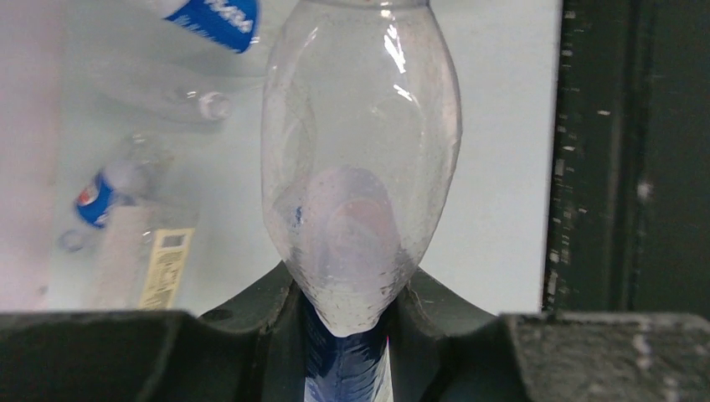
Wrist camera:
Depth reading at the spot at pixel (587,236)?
~303 mm
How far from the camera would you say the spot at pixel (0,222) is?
~532 mm
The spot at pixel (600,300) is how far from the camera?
~299 mm
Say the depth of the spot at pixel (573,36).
~311 mm
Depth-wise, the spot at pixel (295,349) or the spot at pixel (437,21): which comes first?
the spot at pixel (295,349)
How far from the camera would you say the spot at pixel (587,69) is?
~306 mm
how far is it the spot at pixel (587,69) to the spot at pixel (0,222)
~777 mm
